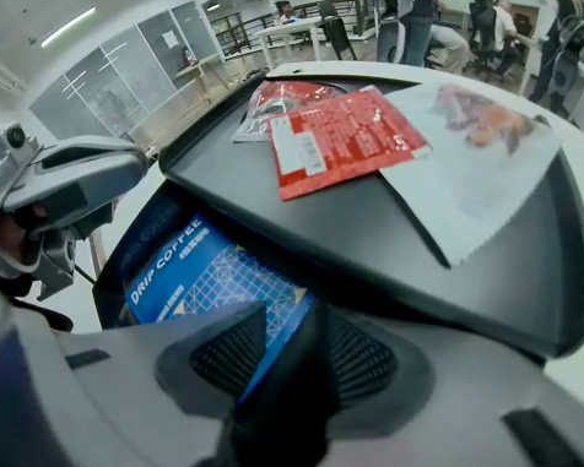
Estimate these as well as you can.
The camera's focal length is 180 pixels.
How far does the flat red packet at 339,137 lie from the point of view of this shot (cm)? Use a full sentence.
Along the camera's viewing axis, the flat red packet at 339,137 is 7.5 centimeters out.

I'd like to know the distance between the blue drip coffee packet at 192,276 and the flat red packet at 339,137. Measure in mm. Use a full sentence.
Measured point to point, the blue drip coffee packet at 192,276 and the flat red packet at 339,137 are 128 millimeters apart.

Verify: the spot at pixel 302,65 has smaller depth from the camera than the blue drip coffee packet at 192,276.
No

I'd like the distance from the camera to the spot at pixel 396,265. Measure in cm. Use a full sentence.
The distance between the lens and the spot at pixel 396,265 is 5.4 centimeters.

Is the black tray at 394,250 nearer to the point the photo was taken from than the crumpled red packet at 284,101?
Yes

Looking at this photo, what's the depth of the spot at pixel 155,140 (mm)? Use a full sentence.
The range from the camera to the spot at pixel 155,140 is 2409 millimeters.

